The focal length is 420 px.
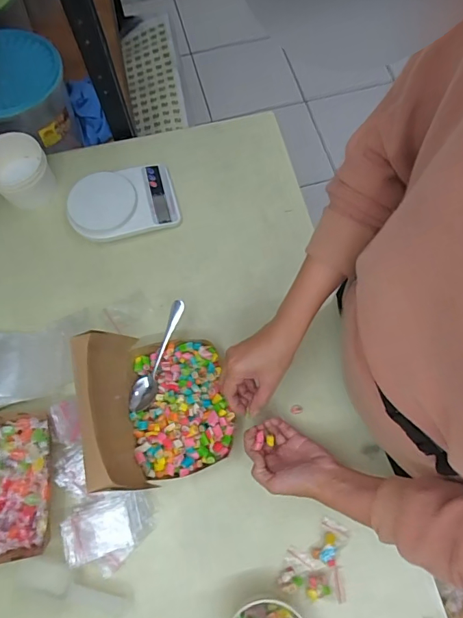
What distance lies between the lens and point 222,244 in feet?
2.355

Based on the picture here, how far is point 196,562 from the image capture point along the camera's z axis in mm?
558

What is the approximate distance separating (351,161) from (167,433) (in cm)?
40.0

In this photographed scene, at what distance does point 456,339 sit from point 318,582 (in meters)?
0.414

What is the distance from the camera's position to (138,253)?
2.319 feet

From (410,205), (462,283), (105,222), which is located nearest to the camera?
(462,283)

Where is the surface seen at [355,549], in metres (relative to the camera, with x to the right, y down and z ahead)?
(0.161, 0.313, 0.555)

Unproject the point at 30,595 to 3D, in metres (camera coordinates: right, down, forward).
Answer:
(-0.256, 0.365, 0.541)

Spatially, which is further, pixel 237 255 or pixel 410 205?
pixel 237 255

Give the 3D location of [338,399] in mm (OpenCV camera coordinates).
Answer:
(157, 132, 622)

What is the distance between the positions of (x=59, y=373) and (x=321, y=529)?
435mm

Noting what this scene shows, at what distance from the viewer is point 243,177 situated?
74.9cm

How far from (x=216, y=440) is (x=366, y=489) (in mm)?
200

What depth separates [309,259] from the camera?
19.13 inches

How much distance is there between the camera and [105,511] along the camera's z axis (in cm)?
56.0

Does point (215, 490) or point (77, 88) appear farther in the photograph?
point (77, 88)

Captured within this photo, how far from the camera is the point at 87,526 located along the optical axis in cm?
54.7

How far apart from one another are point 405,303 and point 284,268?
374 millimetres

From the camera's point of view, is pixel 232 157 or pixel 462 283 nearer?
pixel 462 283

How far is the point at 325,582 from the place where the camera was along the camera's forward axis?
0.539m

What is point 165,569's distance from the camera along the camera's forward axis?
0.552 meters

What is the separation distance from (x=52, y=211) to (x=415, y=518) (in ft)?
2.209

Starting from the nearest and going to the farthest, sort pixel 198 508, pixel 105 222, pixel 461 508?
1. pixel 461 508
2. pixel 198 508
3. pixel 105 222
